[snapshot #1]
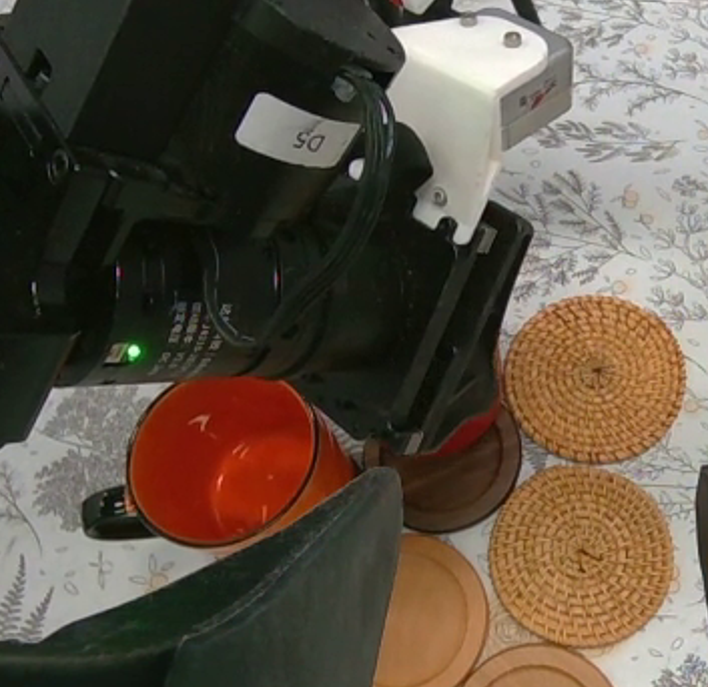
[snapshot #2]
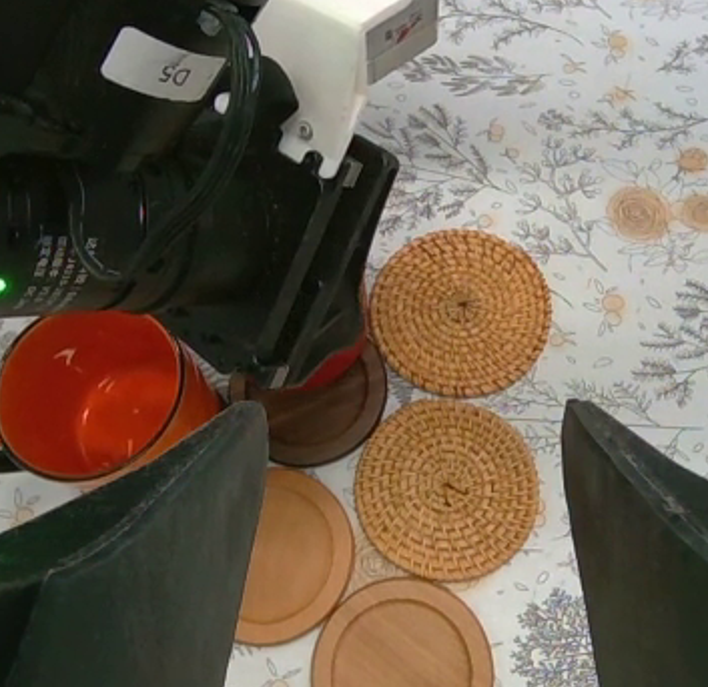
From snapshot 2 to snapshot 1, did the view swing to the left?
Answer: yes
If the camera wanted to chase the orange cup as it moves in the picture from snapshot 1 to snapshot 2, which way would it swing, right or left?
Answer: left
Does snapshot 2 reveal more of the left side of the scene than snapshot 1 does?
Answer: no
